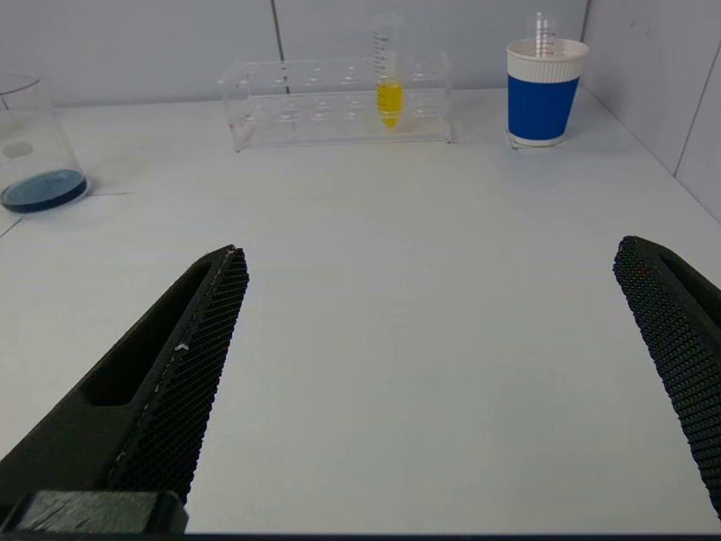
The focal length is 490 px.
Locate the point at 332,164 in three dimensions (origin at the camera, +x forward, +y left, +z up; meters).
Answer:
(0.498, 0.028, 0.106)

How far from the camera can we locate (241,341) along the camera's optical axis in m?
0.31

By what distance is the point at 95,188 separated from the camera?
49.7 cm

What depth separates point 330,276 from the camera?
0.35 m

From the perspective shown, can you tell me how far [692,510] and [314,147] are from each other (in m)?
0.45

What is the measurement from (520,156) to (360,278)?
243mm

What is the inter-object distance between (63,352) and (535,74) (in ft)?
1.45

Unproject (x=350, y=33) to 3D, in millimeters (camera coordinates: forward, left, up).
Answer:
(639, 12, 308)

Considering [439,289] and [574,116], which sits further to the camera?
[574,116]

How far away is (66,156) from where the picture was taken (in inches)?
18.55

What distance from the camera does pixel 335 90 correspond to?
683 mm

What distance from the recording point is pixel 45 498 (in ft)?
0.21

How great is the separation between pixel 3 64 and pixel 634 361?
82.7 cm

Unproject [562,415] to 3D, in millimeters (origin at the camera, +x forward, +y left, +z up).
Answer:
(243, -104, -74)

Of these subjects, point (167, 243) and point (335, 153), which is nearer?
point (167, 243)

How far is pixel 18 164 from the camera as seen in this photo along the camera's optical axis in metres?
0.44

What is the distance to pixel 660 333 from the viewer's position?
0.328 feet

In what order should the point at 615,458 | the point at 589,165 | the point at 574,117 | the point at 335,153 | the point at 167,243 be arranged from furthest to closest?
the point at 574,117, the point at 335,153, the point at 589,165, the point at 167,243, the point at 615,458

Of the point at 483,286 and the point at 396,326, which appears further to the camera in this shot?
the point at 483,286

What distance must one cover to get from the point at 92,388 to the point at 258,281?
0.27m

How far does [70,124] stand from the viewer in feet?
2.14

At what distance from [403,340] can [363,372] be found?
0.03 metres

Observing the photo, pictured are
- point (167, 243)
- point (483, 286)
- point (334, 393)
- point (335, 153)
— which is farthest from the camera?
point (335, 153)
